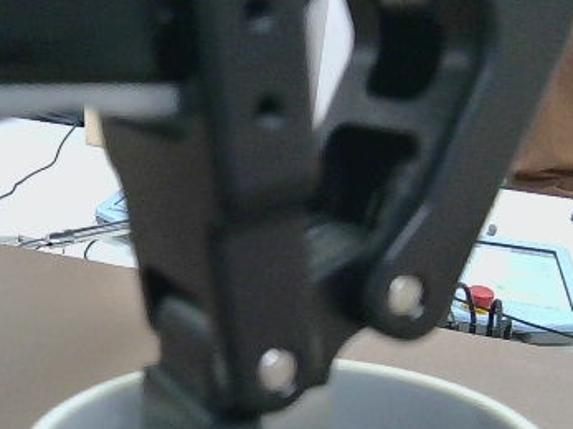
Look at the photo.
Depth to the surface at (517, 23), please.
I'd say 9.1 cm.
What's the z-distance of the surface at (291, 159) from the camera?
Close to 8.0 cm.
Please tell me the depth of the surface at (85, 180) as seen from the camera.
About 119.0 cm from the camera.
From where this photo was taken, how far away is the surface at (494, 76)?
It's roughly 9.3 cm from the lens.
